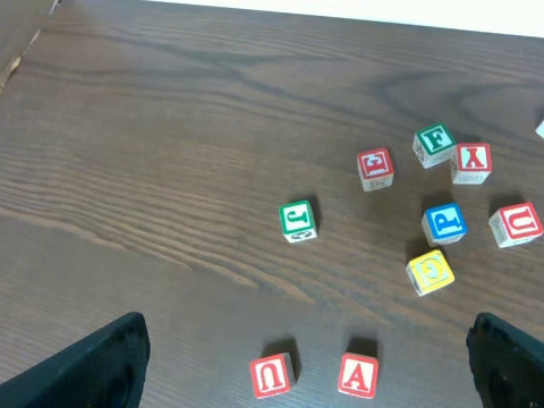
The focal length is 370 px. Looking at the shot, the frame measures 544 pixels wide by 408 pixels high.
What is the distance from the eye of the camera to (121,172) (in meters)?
0.463

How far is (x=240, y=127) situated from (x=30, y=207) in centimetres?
27.8

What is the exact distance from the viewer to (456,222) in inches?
12.51

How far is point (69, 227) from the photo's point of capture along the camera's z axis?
0.453m

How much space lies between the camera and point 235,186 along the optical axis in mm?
419

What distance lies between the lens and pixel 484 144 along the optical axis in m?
0.335

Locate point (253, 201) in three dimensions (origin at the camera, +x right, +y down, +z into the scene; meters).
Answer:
(-0.019, -0.003, 0.408)

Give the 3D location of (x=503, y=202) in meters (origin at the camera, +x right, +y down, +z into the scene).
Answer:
(0.228, -0.002, 0.342)

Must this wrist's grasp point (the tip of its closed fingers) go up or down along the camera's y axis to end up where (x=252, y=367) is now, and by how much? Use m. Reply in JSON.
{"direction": "down", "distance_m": 0.108}

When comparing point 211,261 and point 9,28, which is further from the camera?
point 9,28

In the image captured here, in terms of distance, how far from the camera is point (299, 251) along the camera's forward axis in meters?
0.376

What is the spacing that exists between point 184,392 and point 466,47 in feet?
1.578

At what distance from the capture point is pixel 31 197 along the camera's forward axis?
0.481m

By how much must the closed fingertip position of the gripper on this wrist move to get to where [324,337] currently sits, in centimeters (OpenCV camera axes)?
(4.2, 9.1, 24.7)

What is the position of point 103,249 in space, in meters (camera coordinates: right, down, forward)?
(-0.188, 0.052, 0.431)

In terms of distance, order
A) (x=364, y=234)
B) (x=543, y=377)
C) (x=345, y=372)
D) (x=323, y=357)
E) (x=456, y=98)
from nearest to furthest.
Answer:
(x=543, y=377) → (x=345, y=372) → (x=323, y=357) → (x=364, y=234) → (x=456, y=98)

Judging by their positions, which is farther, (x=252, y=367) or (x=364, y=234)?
(x=364, y=234)

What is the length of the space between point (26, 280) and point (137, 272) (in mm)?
137

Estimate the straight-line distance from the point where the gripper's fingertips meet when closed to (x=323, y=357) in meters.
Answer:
0.267

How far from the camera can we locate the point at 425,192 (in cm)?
36.5

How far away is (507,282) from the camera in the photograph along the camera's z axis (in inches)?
12.51

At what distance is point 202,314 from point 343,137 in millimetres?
241

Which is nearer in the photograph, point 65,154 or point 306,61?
point 306,61

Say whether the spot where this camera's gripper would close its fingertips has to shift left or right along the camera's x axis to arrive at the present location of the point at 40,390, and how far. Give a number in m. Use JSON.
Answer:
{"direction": "left", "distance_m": 0.048}

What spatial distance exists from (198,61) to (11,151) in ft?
0.902

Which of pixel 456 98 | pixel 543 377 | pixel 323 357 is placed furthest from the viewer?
pixel 456 98

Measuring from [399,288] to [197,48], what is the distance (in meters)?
0.400
